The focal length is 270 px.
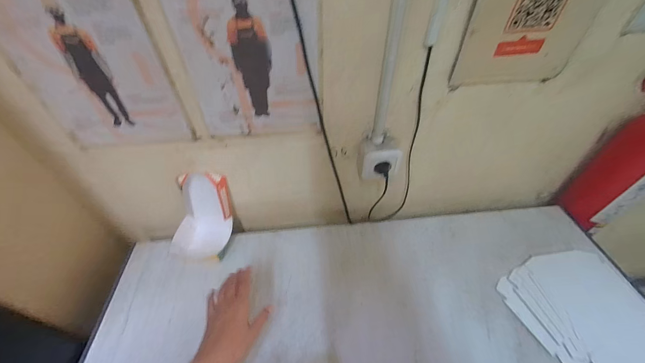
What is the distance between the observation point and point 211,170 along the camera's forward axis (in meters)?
0.580

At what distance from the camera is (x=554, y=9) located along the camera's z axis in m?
0.402

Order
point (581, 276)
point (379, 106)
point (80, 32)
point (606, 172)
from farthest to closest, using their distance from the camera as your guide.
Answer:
point (606, 172)
point (581, 276)
point (379, 106)
point (80, 32)

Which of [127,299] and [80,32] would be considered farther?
[127,299]

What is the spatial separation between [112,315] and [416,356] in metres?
0.586

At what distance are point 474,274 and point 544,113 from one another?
1.345 feet

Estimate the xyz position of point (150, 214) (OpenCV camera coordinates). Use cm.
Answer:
(-42.8, 8.2, 67.7)

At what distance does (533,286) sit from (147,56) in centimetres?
82.9

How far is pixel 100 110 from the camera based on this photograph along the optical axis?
0.459 m

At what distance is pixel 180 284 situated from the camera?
573mm

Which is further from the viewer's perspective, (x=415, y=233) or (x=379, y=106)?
(x=415, y=233)

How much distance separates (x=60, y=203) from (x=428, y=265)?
31.18 inches

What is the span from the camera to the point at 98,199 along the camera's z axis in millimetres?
617

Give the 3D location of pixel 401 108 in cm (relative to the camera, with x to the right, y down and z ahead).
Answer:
(15.0, -13.8, 51.6)

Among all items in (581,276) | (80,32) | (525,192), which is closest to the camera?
(80,32)

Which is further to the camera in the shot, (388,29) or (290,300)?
(290,300)

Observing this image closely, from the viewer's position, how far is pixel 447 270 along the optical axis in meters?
0.589

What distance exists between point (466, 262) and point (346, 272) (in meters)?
0.269

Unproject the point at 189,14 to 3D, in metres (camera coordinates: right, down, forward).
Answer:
(-0.186, -0.232, 0.378)

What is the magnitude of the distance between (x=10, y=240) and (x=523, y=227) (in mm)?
1076

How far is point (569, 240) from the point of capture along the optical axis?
65.1 cm

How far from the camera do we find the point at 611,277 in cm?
55.4

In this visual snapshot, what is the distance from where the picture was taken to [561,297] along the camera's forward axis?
0.561 m
